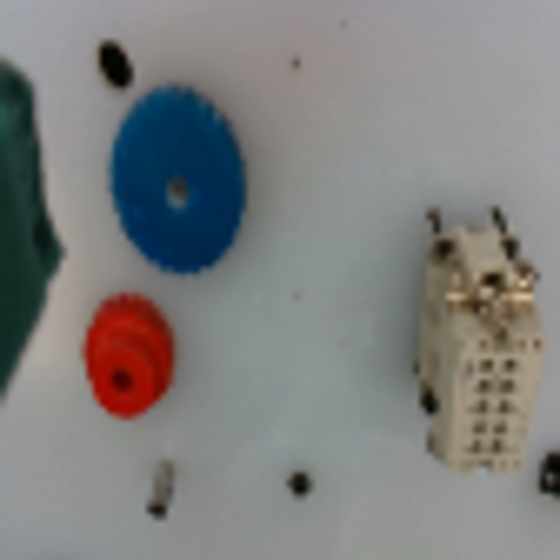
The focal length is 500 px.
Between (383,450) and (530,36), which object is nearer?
(530,36)

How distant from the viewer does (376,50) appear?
28.0cm

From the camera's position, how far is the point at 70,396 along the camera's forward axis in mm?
377

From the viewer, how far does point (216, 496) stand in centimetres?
39.6

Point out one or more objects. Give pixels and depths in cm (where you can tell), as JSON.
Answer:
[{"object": "blue gear", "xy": [176, 176]}, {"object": "red gear", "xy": [130, 350], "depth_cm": 33.1}]

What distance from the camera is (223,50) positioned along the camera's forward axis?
28.9cm

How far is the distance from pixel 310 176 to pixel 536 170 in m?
0.146

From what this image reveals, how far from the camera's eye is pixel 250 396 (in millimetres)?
362

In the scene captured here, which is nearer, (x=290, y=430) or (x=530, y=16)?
(x=530, y=16)

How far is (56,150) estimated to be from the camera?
32.6 cm

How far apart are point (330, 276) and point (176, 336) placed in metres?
0.113

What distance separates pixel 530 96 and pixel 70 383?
1.265 ft

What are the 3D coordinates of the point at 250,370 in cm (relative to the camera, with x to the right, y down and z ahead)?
(-2.4, 6.4, 35.5)

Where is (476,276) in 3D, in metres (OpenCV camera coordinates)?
(0.101, -0.002, 0.252)

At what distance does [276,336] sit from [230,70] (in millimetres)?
178

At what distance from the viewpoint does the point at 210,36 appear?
0.289m

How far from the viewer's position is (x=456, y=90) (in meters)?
0.286
